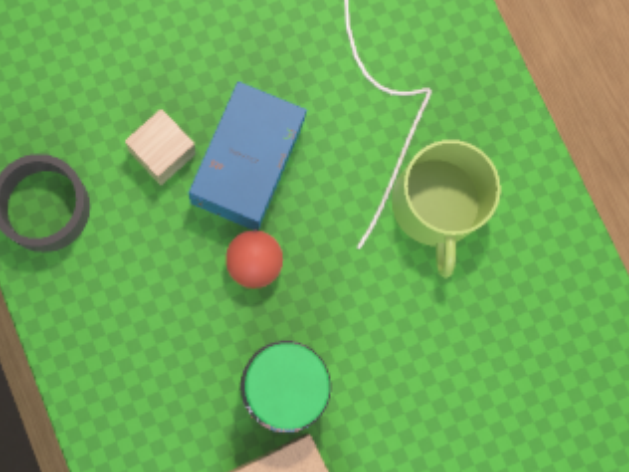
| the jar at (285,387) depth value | 96.1cm |
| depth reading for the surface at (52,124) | 109.1cm |
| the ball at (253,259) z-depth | 103.0cm |
